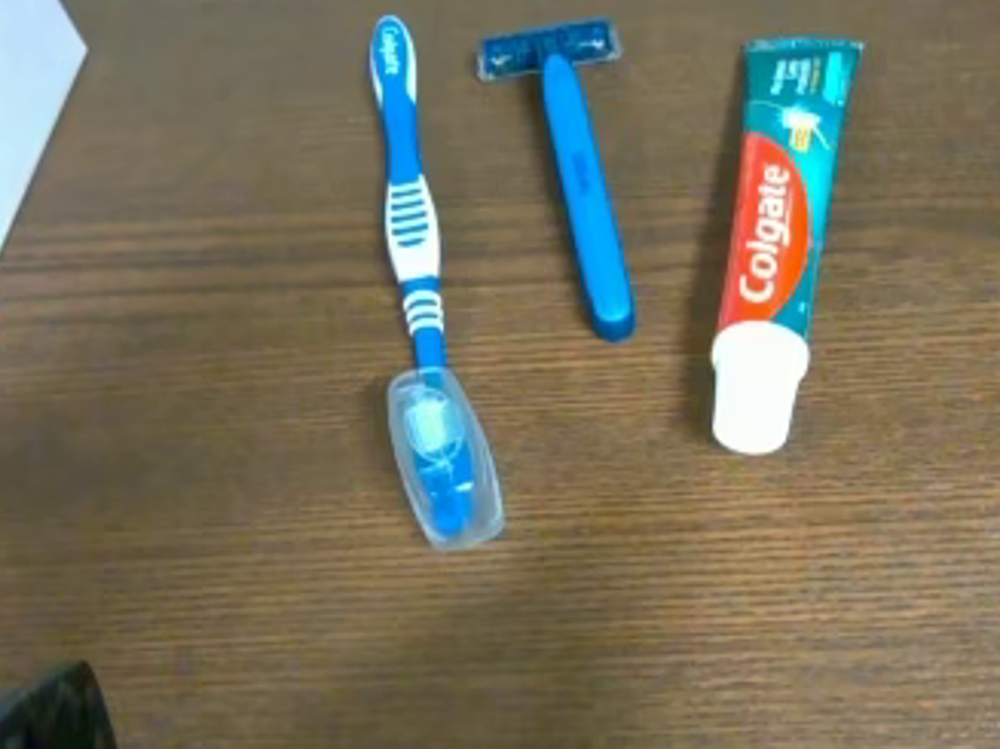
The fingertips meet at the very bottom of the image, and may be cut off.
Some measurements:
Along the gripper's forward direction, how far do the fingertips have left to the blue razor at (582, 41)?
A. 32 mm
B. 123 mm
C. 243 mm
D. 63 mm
C.
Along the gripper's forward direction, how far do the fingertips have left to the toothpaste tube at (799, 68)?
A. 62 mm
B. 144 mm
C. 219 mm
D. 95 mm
C.
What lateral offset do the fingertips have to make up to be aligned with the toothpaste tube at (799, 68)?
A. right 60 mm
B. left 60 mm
A.
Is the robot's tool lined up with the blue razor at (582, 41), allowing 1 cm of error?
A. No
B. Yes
A.
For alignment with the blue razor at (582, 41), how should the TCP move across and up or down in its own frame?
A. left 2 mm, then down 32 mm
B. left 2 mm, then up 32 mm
B.
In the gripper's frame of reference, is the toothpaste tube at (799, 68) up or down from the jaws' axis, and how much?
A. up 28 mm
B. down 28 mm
A.
